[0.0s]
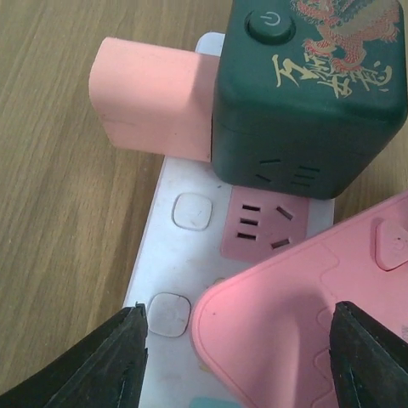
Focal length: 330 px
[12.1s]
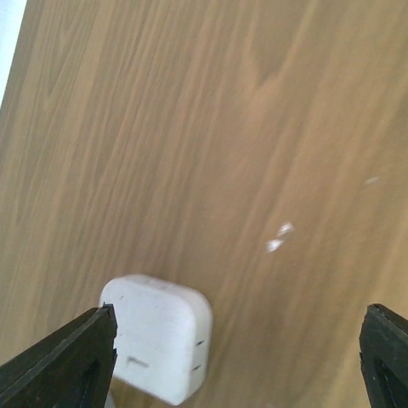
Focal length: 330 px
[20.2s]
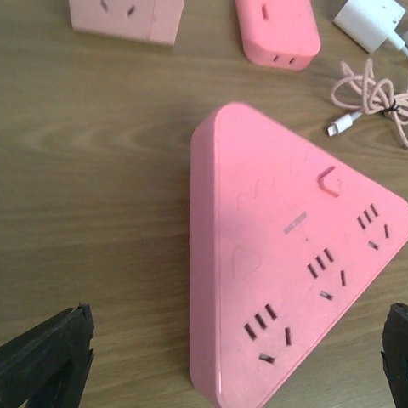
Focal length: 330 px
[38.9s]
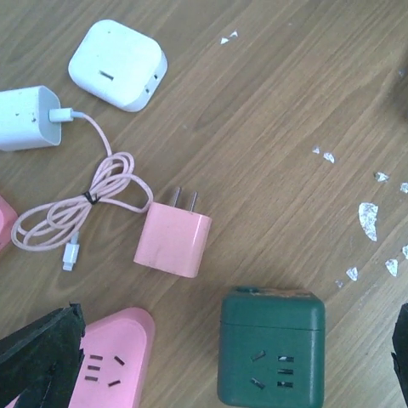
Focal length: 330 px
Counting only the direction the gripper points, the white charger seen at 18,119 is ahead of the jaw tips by 17.2 centimetres.
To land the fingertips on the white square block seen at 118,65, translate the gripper 8.8 centimetres left, 6.1 centimetres up and 19.9 centimetres forward.
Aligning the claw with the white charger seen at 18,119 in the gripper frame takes 15.7 centimetres left and 2.7 centimetres up.
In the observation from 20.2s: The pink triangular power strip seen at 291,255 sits 6.5 centimetres from the gripper's fingertips.
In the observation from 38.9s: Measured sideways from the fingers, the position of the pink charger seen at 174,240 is 4.0 centimetres left.
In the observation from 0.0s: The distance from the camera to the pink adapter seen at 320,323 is 9.8 centimetres.
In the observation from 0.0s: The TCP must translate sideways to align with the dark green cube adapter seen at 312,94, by 2.1 centimetres right.
